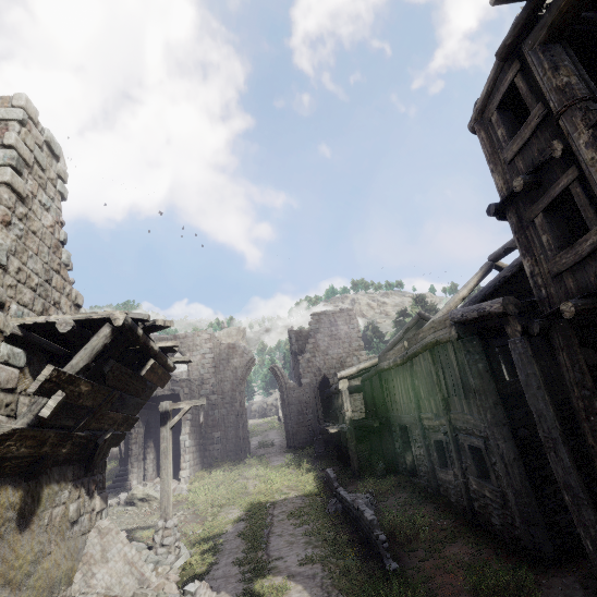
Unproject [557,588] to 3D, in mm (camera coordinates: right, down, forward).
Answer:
(4964, 5563, 6826)

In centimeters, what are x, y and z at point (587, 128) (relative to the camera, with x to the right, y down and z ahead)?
(484, -285, 574)

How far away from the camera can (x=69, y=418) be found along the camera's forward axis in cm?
688

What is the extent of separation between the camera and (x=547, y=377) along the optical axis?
9383 millimetres

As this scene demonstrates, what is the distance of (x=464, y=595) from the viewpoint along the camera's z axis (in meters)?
7.11

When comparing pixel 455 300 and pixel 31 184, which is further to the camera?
pixel 455 300

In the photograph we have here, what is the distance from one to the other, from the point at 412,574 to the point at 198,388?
2288cm

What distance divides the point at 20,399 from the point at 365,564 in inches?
332

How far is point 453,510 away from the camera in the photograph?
1149 cm

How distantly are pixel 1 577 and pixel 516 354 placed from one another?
1015 cm

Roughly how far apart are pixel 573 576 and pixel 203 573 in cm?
859

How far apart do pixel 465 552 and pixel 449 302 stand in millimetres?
9161

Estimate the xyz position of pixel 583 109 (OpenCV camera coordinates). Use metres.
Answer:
(4.89, -3.24, 5.87)

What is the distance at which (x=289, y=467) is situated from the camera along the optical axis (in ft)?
69.8

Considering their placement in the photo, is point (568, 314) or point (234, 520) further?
point (234, 520)

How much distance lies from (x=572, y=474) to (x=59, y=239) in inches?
475

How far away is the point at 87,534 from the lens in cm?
878

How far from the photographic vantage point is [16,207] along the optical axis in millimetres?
6905

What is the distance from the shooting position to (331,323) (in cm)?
3197

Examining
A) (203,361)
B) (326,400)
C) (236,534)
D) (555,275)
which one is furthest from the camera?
(326,400)

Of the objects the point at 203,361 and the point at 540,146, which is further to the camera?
the point at 203,361

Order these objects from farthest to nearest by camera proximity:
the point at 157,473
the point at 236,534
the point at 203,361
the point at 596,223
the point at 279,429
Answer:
the point at 279,429 → the point at 203,361 → the point at 157,473 → the point at 236,534 → the point at 596,223

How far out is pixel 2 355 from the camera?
608 cm
